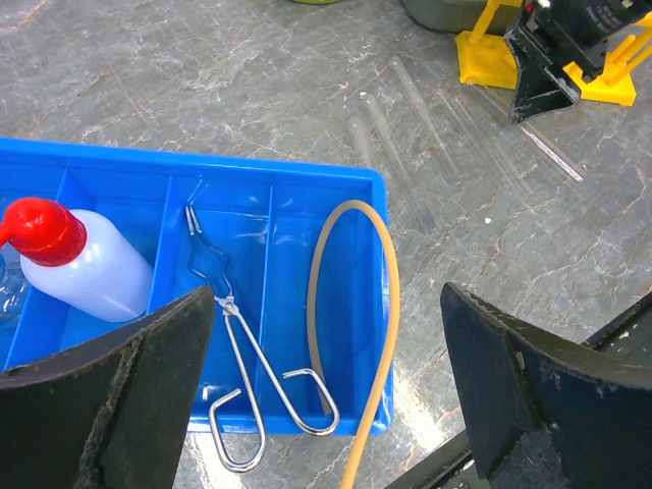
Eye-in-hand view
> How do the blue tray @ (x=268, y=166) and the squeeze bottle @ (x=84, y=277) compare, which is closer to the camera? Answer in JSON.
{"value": "squeeze bottle"}
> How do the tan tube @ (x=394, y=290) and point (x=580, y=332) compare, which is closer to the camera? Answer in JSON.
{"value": "tan tube @ (x=394, y=290)"}
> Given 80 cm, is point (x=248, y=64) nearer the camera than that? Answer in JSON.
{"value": true}
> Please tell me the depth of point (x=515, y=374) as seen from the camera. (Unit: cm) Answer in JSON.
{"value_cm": 8.9}
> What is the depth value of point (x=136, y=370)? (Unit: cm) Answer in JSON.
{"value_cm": 9.1}
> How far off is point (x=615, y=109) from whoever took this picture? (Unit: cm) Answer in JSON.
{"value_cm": 51.4}
